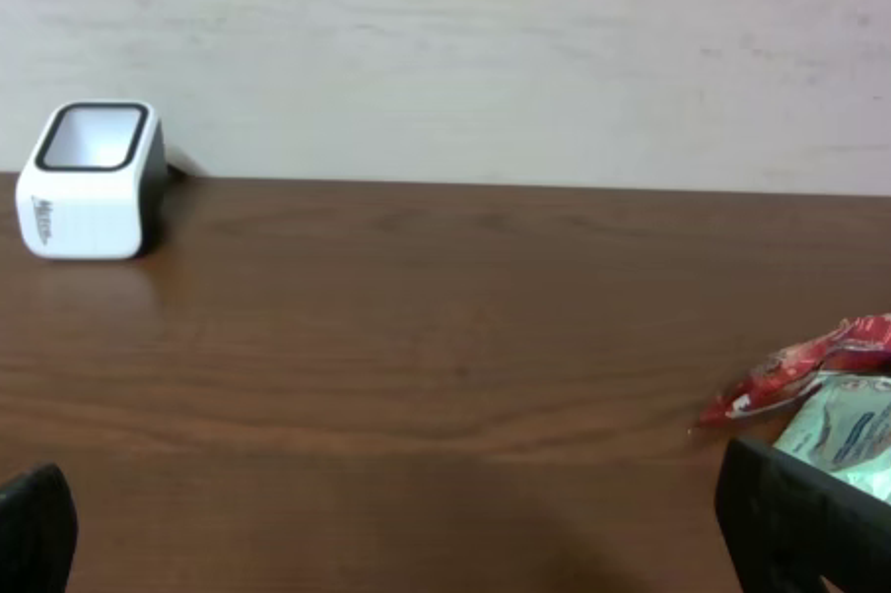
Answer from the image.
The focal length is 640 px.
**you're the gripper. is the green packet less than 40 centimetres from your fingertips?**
yep

